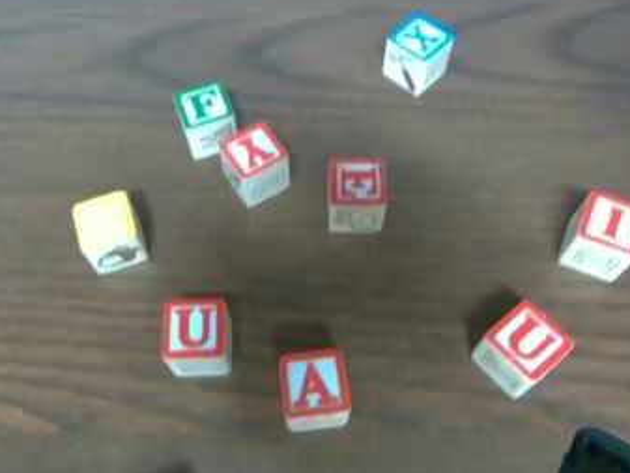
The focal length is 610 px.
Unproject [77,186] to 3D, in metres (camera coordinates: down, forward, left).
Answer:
(-0.031, 0.366, 0.147)

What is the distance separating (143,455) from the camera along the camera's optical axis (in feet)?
0.952

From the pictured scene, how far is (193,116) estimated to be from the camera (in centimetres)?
35.3

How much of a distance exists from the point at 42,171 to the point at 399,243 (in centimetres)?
22.5

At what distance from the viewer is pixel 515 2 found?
0.439 metres

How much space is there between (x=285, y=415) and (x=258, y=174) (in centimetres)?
12.9

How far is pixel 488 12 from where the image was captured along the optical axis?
0.435 m

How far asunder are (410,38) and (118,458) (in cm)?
29.2

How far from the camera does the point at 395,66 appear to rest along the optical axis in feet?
1.291

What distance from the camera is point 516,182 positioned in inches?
14.45

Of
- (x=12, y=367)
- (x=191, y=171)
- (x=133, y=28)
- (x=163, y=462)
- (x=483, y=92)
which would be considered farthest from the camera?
(x=133, y=28)

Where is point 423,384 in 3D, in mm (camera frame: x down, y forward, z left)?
(74, 309, -54)

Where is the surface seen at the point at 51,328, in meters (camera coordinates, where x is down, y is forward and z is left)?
(0.050, 0.321, 0.145)

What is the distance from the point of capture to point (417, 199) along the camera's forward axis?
0.361 meters

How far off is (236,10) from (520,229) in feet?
0.818

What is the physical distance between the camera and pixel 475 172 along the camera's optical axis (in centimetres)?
37.0

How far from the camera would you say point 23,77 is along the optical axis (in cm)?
40.9

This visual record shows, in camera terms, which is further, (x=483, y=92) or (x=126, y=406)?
(x=483, y=92)

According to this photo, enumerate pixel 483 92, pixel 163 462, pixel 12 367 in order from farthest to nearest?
pixel 483 92 > pixel 12 367 > pixel 163 462

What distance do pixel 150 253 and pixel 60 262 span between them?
5.3 cm

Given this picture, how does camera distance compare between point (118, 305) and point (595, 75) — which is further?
point (595, 75)

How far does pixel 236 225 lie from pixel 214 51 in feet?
0.460

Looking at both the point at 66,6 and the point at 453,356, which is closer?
the point at 453,356
